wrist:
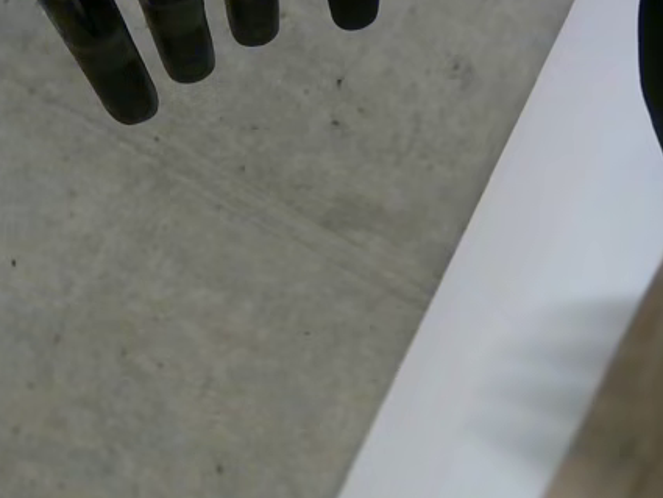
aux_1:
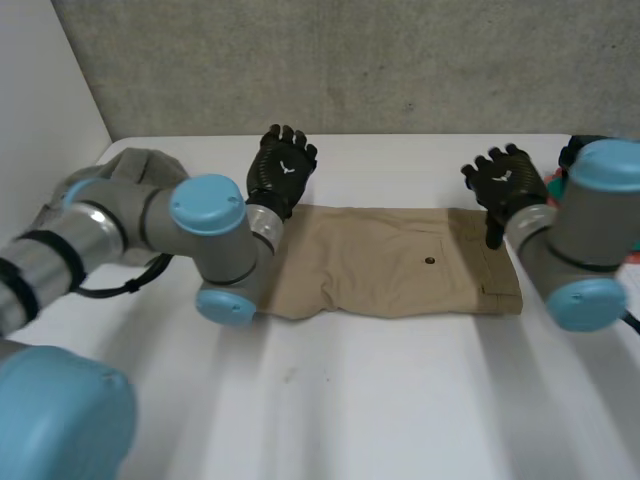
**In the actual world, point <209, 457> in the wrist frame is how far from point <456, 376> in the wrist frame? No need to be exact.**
22 cm.

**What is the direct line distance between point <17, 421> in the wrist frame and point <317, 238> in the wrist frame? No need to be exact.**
27 cm.

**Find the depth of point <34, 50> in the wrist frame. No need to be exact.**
51 cm.

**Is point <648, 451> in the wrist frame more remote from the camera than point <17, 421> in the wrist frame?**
No.

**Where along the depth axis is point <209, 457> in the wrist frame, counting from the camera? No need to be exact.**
50 cm.

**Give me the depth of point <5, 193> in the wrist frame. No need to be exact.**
50 cm.

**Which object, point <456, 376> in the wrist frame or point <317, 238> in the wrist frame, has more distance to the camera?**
Point <317, 238> in the wrist frame.

